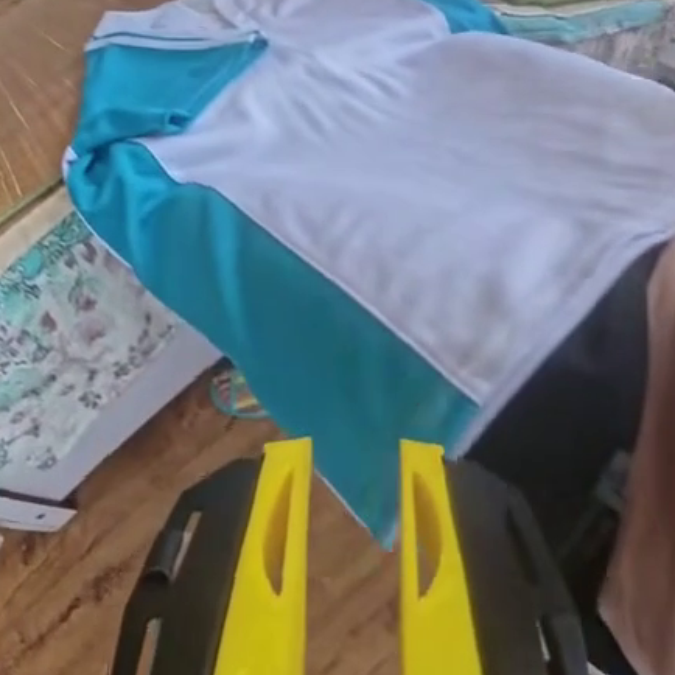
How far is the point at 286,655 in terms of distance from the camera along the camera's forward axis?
0.191 ft

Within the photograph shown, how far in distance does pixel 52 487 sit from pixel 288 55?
795mm

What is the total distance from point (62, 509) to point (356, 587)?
617 millimetres

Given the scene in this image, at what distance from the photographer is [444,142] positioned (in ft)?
1.125

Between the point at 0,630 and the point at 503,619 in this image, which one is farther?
the point at 0,630

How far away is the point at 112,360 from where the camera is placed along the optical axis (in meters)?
0.561

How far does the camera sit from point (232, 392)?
2.961ft

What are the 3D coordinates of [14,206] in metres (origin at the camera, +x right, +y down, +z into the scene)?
(-0.342, -0.158, 0.399)

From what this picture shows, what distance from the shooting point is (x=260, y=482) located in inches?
3.82

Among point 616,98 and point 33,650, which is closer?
point 616,98

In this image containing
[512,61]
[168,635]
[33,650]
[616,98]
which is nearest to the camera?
[168,635]

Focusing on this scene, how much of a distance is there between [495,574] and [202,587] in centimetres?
5.6

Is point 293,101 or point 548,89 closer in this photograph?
point 548,89

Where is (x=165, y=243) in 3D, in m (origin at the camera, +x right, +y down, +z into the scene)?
(-0.144, -0.084, 0.360)

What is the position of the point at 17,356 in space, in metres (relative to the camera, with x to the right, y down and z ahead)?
(-0.366, 0.003, 0.433)

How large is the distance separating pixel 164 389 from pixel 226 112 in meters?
0.526

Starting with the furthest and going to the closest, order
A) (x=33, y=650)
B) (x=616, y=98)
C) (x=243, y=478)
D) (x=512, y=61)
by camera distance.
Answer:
(x=33, y=650)
(x=512, y=61)
(x=616, y=98)
(x=243, y=478)

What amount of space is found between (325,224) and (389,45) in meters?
0.351

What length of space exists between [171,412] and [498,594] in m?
0.914

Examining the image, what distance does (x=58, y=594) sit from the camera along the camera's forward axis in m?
0.719

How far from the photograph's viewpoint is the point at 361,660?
648 mm

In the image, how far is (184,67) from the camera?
1.486ft

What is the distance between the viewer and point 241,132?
39.5 centimetres
